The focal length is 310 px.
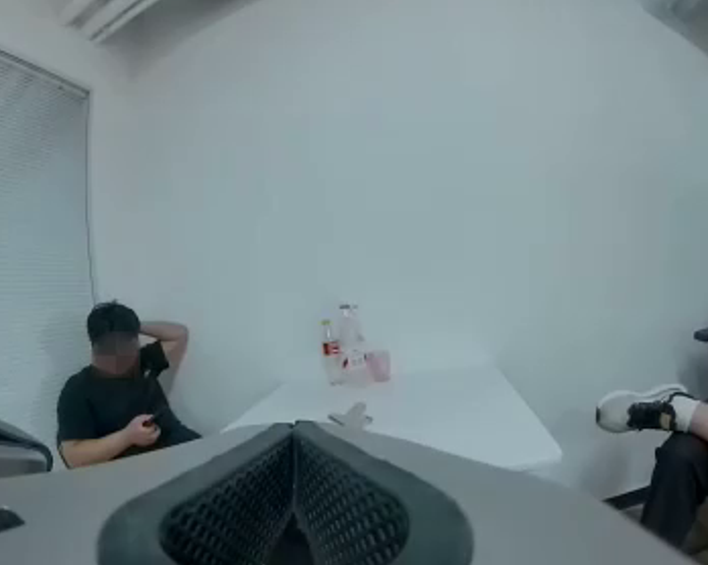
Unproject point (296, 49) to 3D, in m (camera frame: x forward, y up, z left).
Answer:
(1.187, 1.073, 0.230)

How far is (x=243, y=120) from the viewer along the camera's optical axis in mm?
1234

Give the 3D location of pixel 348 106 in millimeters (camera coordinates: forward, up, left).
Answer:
(1146, 711, 2)

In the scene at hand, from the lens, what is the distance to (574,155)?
3.294 ft

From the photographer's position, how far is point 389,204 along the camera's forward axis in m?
1.126

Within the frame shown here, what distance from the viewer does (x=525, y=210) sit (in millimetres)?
1044

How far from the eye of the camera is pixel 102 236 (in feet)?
4.046

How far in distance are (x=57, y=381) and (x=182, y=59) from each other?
1.796 meters

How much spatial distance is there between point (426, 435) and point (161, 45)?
2.336 meters

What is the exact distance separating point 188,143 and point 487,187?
1354mm

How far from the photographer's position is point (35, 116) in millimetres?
876

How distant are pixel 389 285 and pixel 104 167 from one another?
5.240ft

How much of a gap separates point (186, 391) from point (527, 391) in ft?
4.801

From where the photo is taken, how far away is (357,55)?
1.136 metres

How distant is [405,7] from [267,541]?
1.666 m

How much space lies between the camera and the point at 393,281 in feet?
3.703

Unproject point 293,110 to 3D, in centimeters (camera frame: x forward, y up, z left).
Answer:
(118.8, 73.8, 23.8)

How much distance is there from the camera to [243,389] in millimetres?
1245
